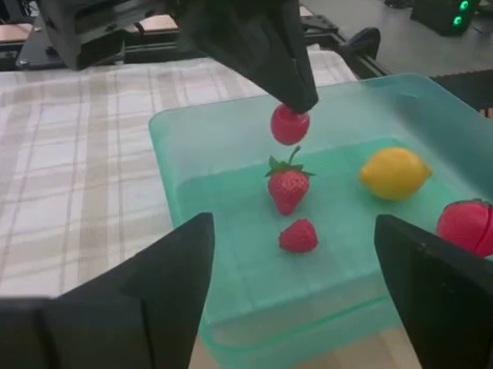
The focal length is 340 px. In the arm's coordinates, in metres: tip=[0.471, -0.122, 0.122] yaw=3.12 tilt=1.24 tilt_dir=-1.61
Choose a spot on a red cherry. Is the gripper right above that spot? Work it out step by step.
Red cherry: pixel (289, 122)
Going straight down, the gripper lands at: (271, 342)
Gap right in the picture ≈ 0.009 m
Gap up in the picture ≈ 0.101 m
Picture right, in the arm's axes = (cos(yaw), sin(yaw)) = (cos(3.12), sin(3.12)) = (-1.000, 0.022)
Picture up, in the arm's axes = (-sin(yaw), cos(yaw)) = (-0.022, -1.000)
Move = gap right × picture right + gap up × picture up = 0.009 × (-1.000, 0.022) + 0.101 × (-0.022, -1.000) = (-0.011, -0.101) m
Target = tip + move = (0.471, -0.122) + (-0.011, -0.101) = (0.460, -0.223) m
Length of the move = √((-0.011)² + (-0.101)²) = 0.102 m
Lined up (within 0.02 m)? 0.102 ≥ 0.02, so no
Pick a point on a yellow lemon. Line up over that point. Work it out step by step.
Yellow lemon: pixel (394, 172)
Going straight down, the gripper lands at: (271, 342)
Gap right in the picture ≈ 0.102 m
Gap up in the picture ≈ 0.137 m
Picture right, in the arm's axes = (cos(yaw), sin(yaw)) = (cos(3.12), sin(3.12)) = (-1.000, 0.022)
Picture up, in the arm's axes = (-sin(yaw), cos(yaw)) = (-0.022, -1.000)
Move = gap right × picture right + gap up × picture up = 0.102 × (-1.000, 0.022) + 0.137 × (-0.022, -1.000) = (-0.105, -0.135) m
Target = tip + move = (0.471, -0.122) + (-0.105, -0.135) = (0.366, -0.257) m
Length of the move = √((-0.105)² + (-0.135)²) = 0.171 m
Lined up before moving (within 0.02 m)? 0.171 ≥ 0.02, so no
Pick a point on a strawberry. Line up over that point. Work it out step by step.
Strawberry: pixel (298, 239)
Going straight down, the gripper lands at: (271, 342)
Gap right in the picture ≈ 0.023 m
Gap up in the picture ≈ 0.084 m
Picture right, in the arm's axes = (cos(yaw), sin(yaw)) = (cos(3.12), sin(3.12)) = (-1.000, 0.022)
Picture up, in the arm's axes = (-sin(yaw), cos(yaw)) = (-0.022, -1.000)
Move = gap right × picture right + gap up × picture up = 0.023 × (-1.000, 0.022) + 0.084 × (-0.022, -1.000) = (-0.025, -0.083) m
Target = tip + move = (0.471, -0.122) + (-0.025, -0.083) = (0.446, -0.205) m
Length of the move = √((-0.025)² + (-0.083)²) = 0.087 m
Lined up before moving (within 0.02 m)? 0.087 ≥ 0.02, so no
